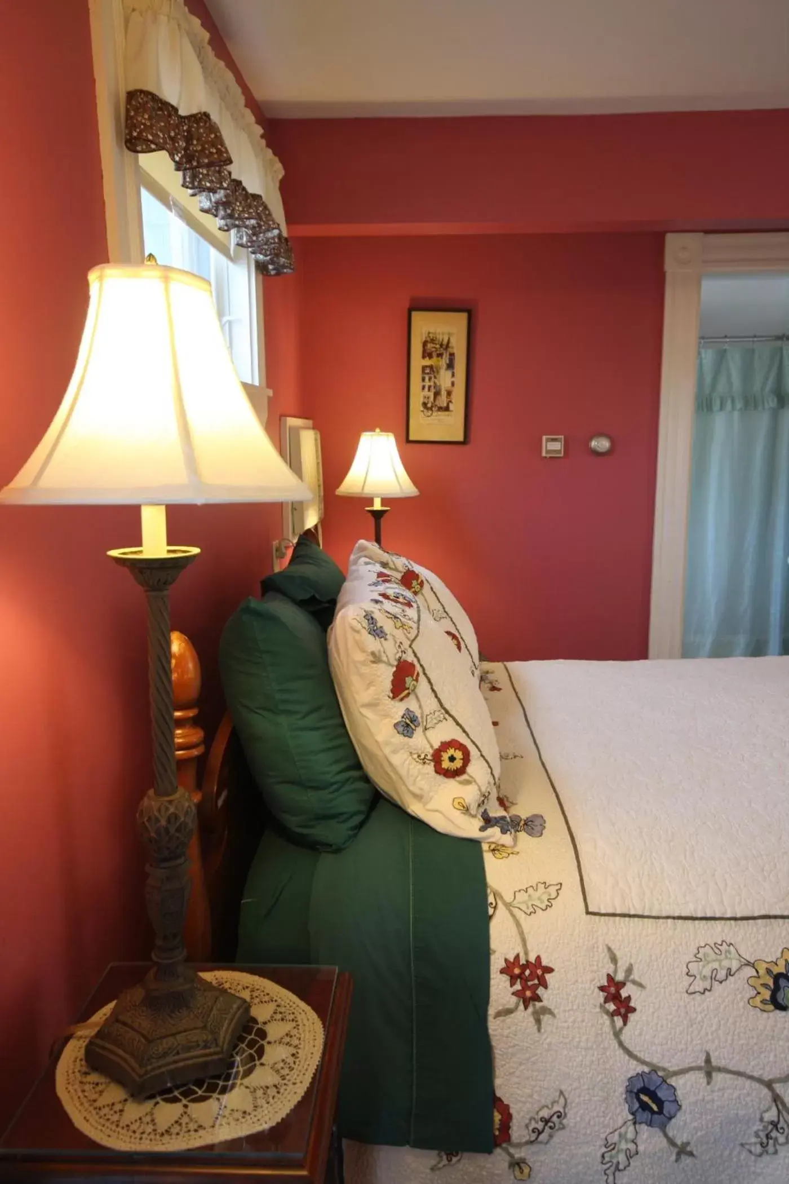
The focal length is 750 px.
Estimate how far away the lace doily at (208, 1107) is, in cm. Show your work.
Endpoints: (63, 1109), (322, 1023)
Real span ≈ 29.3 cm
Apparent span = sqrt((322 - 63)^2 + (1109 - 1023)^2) = 273 px
Distance from the camera = focal length * real span / apparent span = 750 * 29.3 / 273 = 80.5 cm
